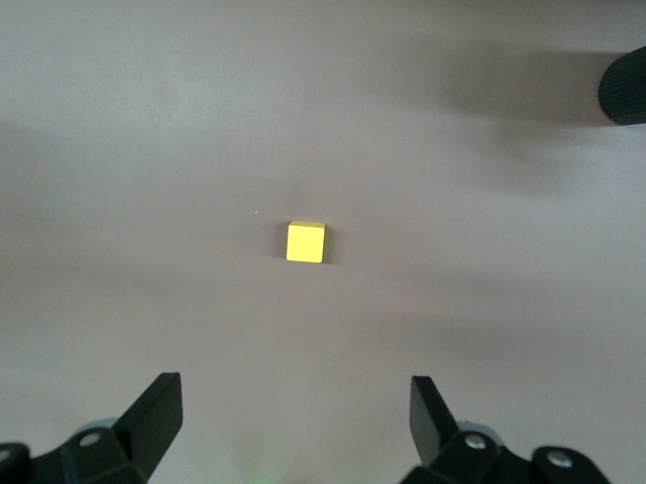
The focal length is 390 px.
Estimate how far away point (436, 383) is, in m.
0.632
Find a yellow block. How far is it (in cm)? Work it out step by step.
Location: (306, 236)
Edges: (304, 262), (307, 221)
Span in pixels = √((307 − 304)² + (262 − 221)²) = 41 px
Real span ≈ 5.7 cm
Depth = focal length × real span ÷ span in pixels = 390 × 5.7 ÷ 41 = 54.2 cm
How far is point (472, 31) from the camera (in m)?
0.524
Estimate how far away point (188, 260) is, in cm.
60.1
